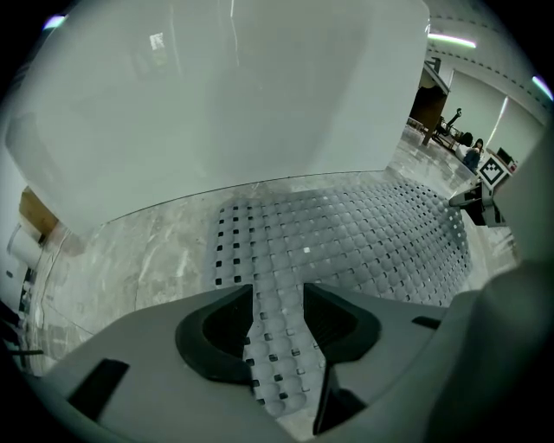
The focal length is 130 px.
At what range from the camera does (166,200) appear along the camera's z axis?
0.281 metres

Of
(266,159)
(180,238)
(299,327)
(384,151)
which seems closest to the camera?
(299,327)

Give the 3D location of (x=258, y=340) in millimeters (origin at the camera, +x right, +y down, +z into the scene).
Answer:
(-24, 152, 128)

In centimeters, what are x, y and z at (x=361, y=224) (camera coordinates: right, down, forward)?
(16.7, 0.9, 23.4)

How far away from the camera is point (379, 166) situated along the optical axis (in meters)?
0.355

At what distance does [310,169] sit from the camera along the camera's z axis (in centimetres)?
32.0

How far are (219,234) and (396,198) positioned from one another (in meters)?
0.438

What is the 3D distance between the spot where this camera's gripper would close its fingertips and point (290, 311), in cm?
8.1

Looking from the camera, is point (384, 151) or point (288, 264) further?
point (384, 151)

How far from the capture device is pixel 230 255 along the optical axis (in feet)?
0.648

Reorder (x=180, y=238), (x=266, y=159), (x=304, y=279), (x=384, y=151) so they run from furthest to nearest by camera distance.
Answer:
(x=384, y=151) > (x=266, y=159) > (x=180, y=238) > (x=304, y=279)

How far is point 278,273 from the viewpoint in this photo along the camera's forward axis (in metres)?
0.183

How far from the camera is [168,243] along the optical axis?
21.4 cm

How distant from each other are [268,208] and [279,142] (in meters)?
0.142

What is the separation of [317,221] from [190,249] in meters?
0.242

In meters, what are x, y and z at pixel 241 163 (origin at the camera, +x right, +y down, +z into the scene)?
(-0.080, -0.125, 0.268)

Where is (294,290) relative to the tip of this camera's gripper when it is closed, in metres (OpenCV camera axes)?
(0.016, 0.045, 0.059)

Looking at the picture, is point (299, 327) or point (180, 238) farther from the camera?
point (180, 238)

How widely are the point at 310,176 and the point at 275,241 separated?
0.700 ft

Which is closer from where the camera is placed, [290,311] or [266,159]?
[290,311]

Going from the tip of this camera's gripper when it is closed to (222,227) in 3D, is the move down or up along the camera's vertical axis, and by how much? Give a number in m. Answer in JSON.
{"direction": "up", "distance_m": 0.039}

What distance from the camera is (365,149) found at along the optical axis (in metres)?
0.298

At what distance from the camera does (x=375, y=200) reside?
0.276 m

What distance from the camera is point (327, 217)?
246 mm

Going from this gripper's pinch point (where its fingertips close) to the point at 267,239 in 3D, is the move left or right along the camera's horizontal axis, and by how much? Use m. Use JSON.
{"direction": "left", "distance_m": 0.026}

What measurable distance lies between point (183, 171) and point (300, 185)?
0.899ft
